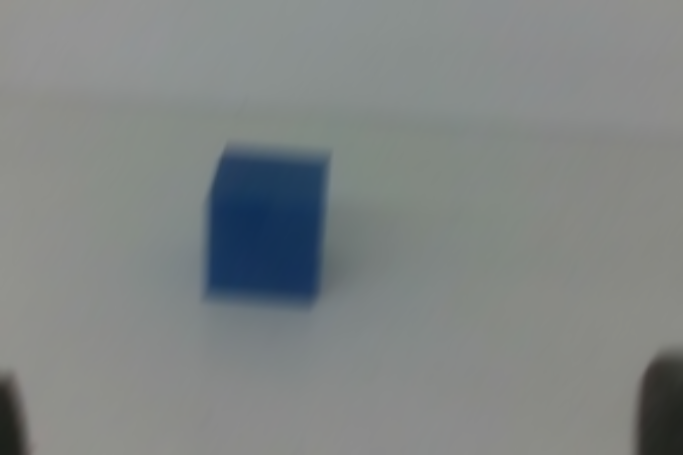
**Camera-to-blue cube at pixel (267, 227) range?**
About 0.441 m

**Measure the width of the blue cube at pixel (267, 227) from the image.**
About 0.051 m

